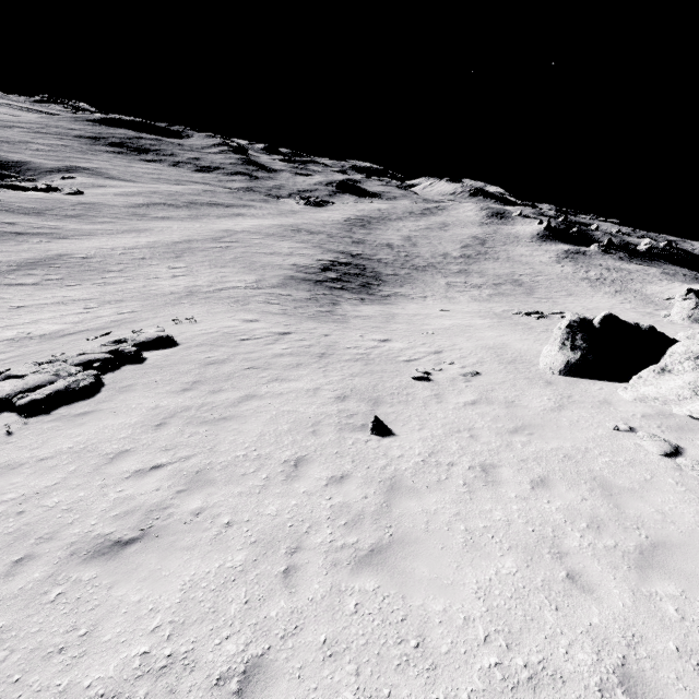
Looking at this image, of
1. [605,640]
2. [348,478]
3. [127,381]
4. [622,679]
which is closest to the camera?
[622,679]

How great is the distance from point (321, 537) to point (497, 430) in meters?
5.83

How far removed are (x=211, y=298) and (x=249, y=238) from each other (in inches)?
1114

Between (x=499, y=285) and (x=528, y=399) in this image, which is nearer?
(x=528, y=399)

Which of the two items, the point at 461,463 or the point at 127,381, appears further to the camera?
the point at 127,381

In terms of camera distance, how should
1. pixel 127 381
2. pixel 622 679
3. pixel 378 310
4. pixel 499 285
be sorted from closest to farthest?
pixel 622 679 → pixel 127 381 → pixel 378 310 → pixel 499 285

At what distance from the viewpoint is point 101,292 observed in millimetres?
27266

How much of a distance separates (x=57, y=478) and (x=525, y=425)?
11.3m

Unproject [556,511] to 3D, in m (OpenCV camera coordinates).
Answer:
(3.82, 2.99, 6.45)

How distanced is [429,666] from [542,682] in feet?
4.02

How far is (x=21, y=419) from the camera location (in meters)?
9.78

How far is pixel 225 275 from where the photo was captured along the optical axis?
3175cm

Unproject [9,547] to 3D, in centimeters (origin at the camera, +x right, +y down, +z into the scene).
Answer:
(-552, 322, 567)

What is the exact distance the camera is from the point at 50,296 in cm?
2625

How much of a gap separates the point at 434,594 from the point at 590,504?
3.79m

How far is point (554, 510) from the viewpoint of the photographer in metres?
6.48

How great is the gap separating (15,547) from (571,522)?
9363 mm

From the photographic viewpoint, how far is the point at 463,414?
10.5 m

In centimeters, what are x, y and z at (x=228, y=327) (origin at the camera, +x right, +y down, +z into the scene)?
(-653, -121, 1891)

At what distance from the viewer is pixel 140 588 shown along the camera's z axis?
5.04 m

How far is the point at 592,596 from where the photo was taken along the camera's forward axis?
4844mm

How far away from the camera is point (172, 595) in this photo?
4938 mm
